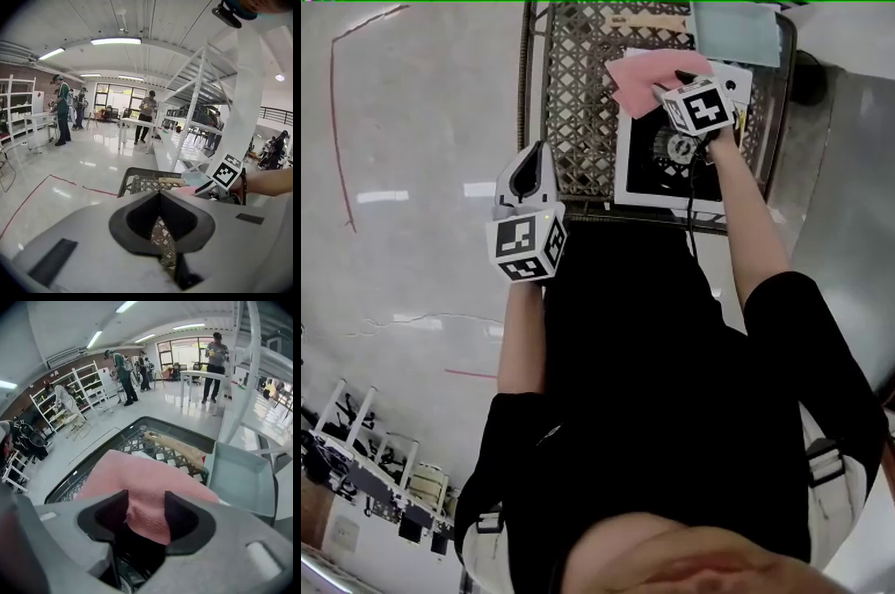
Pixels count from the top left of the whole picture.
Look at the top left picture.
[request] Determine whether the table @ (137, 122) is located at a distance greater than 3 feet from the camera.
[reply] Yep
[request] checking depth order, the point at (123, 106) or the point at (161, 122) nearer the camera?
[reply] The point at (161, 122)
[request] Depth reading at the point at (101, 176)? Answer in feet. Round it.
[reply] Around 4 feet
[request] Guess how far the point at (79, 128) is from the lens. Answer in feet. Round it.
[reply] Around 10 feet
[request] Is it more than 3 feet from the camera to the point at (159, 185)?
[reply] Nope
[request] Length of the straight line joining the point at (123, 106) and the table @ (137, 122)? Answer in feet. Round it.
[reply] Around 11 feet
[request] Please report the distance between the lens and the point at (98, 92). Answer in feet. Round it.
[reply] Around 15 feet
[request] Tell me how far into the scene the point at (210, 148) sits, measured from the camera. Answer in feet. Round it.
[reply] Around 10 feet
